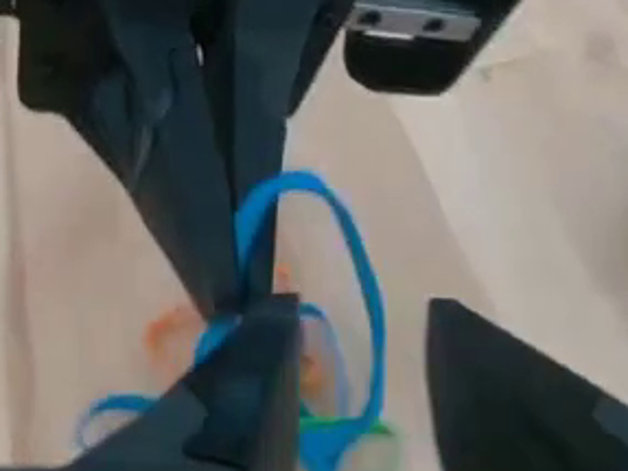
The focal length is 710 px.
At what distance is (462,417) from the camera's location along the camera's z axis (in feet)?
0.29

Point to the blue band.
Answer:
[333,231]

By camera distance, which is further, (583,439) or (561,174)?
(561,174)

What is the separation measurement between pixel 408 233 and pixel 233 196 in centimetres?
18.7

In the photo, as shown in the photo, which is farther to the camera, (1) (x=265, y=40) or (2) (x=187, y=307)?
(2) (x=187, y=307)

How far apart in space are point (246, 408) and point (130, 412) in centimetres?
22.4

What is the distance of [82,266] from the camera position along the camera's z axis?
31.2 cm

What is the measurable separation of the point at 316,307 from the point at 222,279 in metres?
0.17

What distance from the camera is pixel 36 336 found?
295 mm

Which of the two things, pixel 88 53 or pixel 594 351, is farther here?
pixel 594 351

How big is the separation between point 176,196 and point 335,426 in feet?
0.54

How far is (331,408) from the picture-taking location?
274 mm

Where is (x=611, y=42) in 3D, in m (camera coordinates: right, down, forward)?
(0.154, -0.100, 0.363)

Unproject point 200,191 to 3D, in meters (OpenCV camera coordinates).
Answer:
(-0.021, -0.008, 0.130)

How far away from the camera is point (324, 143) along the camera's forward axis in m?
0.34

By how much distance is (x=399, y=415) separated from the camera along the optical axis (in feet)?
0.89

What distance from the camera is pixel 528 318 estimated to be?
0.29 metres

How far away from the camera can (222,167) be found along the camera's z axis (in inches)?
5.24
